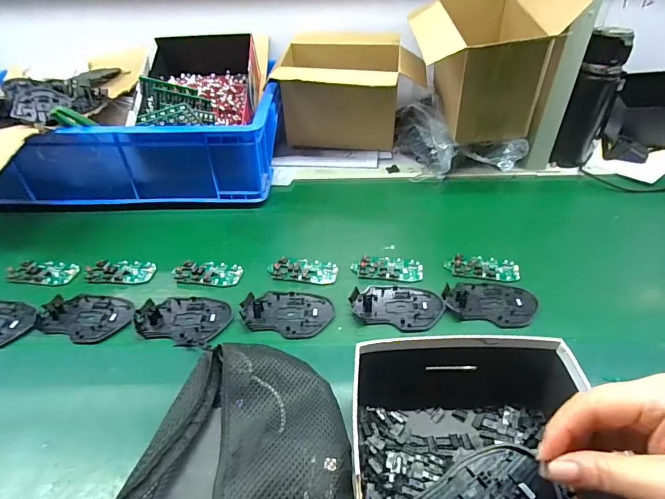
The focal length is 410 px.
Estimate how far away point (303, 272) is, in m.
0.579
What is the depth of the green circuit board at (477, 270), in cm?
57.7
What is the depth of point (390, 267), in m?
0.578
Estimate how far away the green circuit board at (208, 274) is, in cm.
58.4
